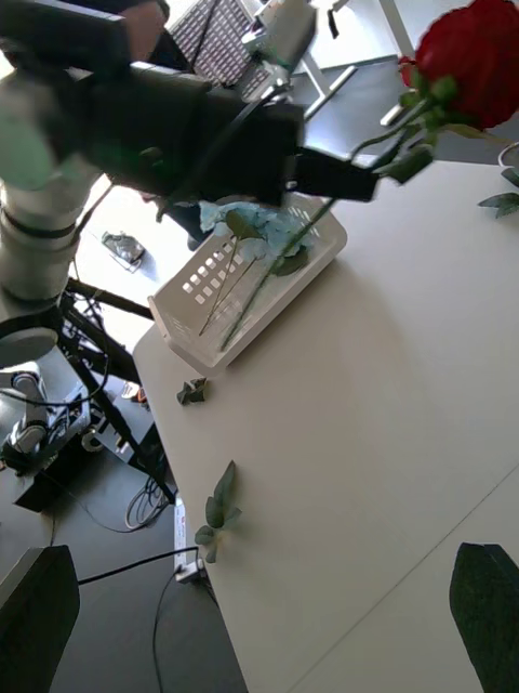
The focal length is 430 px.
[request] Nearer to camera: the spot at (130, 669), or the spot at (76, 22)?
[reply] The spot at (76, 22).
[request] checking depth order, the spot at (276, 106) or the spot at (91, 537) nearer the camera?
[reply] The spot at (276, 106).
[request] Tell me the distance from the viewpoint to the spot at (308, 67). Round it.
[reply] Roughly 3.2 meters.
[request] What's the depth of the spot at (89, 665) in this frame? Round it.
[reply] Roughly 1.6 meters.
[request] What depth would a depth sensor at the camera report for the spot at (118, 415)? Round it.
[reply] Roughly 1.5 meters.
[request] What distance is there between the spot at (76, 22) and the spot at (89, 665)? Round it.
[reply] Roughly 1.9 meters.
